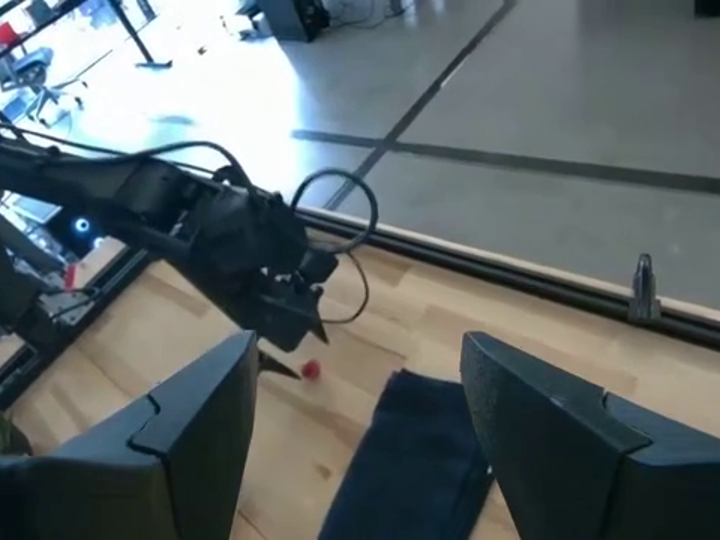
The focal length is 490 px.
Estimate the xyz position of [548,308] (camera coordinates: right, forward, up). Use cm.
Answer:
(19.9, 53.5, -4.1)

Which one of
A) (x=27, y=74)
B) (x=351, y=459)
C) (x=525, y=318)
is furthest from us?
(x=27, y=74)

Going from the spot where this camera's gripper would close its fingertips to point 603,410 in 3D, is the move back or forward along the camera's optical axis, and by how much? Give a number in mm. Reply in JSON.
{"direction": "back", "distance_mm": 37}

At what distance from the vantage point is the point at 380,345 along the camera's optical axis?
57.2 centimetres

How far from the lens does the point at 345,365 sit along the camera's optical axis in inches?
22.43

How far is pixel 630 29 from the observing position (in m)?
2.365

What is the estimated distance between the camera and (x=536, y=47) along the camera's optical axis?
2.541 metres

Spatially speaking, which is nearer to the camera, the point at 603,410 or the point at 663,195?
the point at 603,410

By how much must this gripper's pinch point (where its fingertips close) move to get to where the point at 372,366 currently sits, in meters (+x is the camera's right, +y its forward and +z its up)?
(0.010, 0.447, -0.091)

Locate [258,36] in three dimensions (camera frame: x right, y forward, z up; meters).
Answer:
(-0.864, 4.072, 1.978)

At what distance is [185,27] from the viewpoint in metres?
4.860

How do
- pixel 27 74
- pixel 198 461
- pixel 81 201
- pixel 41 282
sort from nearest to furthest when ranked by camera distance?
pixel 198 461 < pixel 81 201 < pixel 41 282 < pixel 27 74

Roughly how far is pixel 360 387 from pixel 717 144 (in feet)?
5.942

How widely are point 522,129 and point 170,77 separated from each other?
10.953 ft

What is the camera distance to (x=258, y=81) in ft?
11.324

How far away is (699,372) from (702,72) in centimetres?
208.2

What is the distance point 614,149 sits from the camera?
190.5cm

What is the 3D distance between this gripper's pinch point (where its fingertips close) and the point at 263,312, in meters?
0.354

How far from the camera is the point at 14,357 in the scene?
0.770 m

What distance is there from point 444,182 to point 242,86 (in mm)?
2106

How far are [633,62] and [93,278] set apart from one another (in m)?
2.339

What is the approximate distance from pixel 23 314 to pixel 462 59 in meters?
2.576

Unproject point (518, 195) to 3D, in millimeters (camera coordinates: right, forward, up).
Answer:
(596, 1901, 282)

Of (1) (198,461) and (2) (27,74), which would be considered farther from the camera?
(2) (27,74)

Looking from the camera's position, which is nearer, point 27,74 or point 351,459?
point 351,459

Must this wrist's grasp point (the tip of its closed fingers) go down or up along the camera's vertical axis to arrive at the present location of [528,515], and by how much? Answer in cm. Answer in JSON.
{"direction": "down", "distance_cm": 2.3}

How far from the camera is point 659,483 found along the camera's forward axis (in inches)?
2.27
